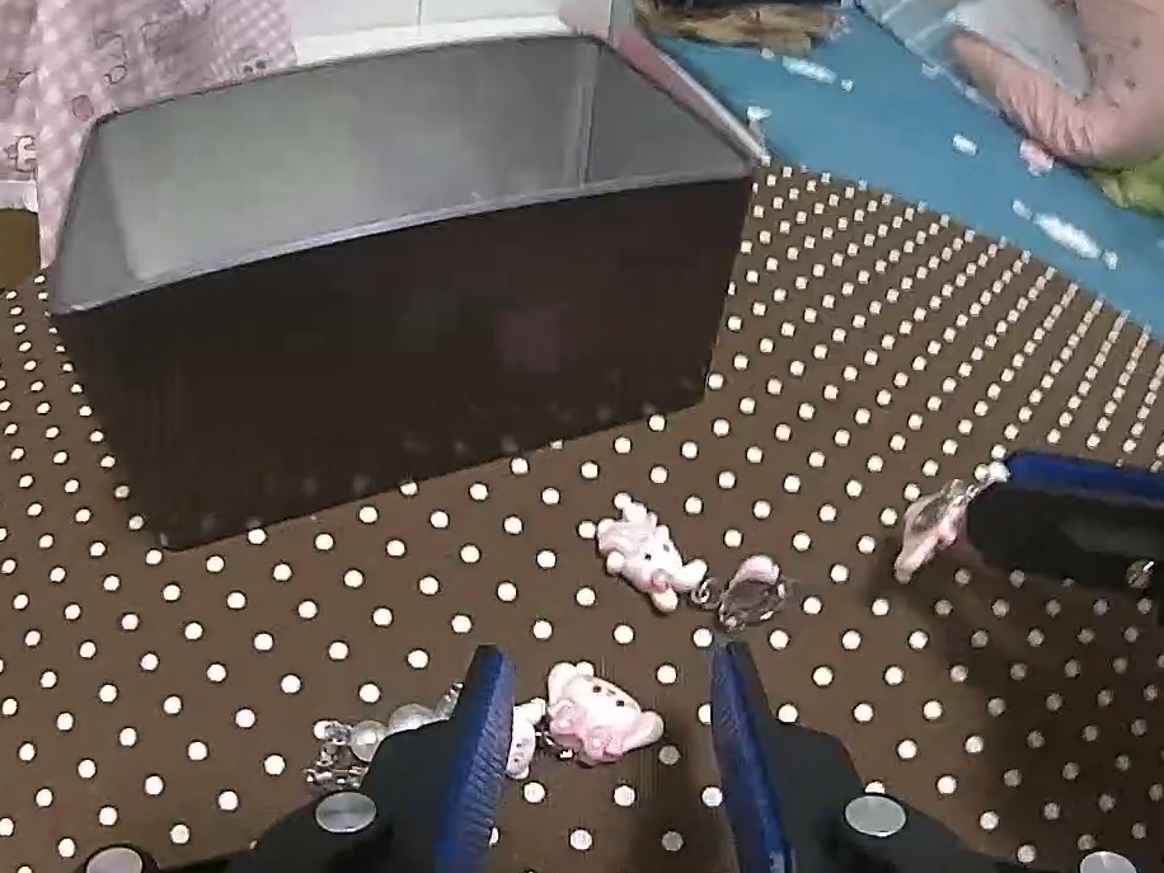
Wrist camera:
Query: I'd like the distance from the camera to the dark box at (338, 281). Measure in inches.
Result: I'd say 5.1 in.
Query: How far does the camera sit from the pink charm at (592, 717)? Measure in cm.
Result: Roughly 13.8 cm.
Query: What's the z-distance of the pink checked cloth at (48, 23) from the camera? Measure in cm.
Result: It's about 46.0 cm away.
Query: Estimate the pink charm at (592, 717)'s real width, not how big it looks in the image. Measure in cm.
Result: Just about 2.0 cm.
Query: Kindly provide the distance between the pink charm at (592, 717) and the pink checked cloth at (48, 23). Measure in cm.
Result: Roughly 72.7 cm.
